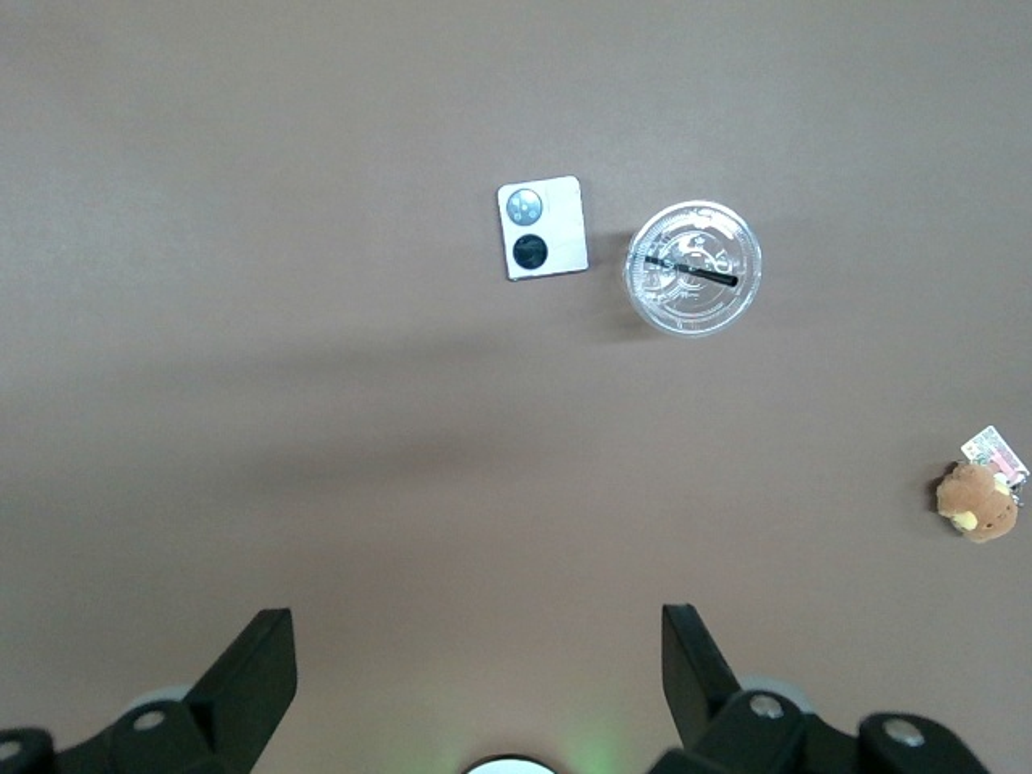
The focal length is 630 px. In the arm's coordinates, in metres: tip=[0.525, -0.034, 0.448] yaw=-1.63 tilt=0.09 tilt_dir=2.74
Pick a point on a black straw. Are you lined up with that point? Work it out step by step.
Black straw: pixel (699, 273)
Going straight down, the gripper lands at: (518, 357)
Error right in the image: about 0.134 m
Error up in the image: about 0.081 m
Image right, in the arm's axes = (cos(yaw), sin(yaw)) = (cos(-1.63), sin(-1.63)) = (-0.059, -0.998)
Image up, in the arm's axes = (-sin(yaw), cos(yaw)) = (0.998, -0.059)
Move = error right * image right + error up * image up = 0.134 * (-0.059, -0.998) + 0.081 * (0.998, -0.059) = (0.073, -0.139) m
Target = tip + move = (0.525, -0.034) + (0.073, -0.139) = (0.598, -0.173) m
Distance to move = sqrt(0.073^2 + (-0.139)^2) = 0.157 m
Lined up (within 0.02 m)? 0.157 >= 0.02, so no
